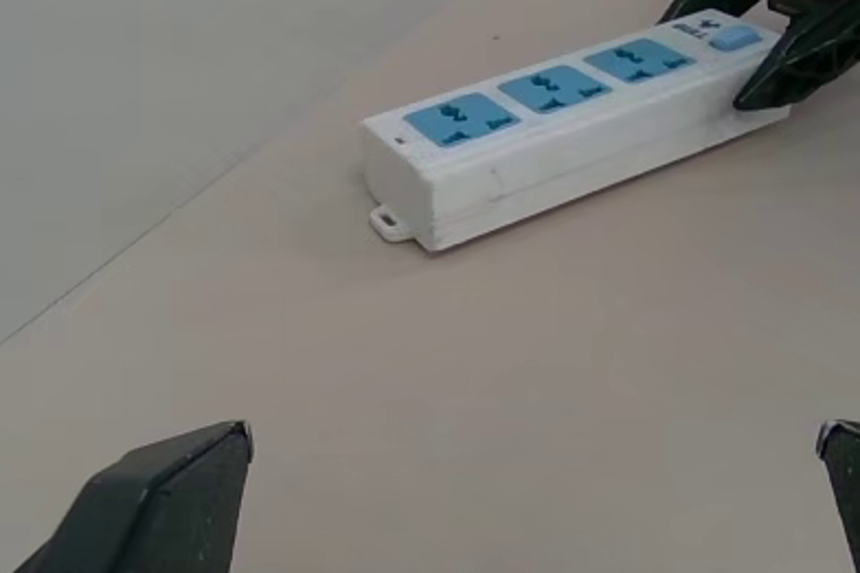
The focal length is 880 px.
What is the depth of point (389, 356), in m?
0.272
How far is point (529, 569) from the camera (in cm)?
21.4
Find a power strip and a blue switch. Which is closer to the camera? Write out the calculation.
Power strip: pixel (464, 163), depth ≈ 29.3 cm
Blue switch: pixel (731, 38), depth ≈ 34.0 cm
Compare the depths: 29.3 < 34.0
Closer to the camera: power strip
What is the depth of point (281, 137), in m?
0.375
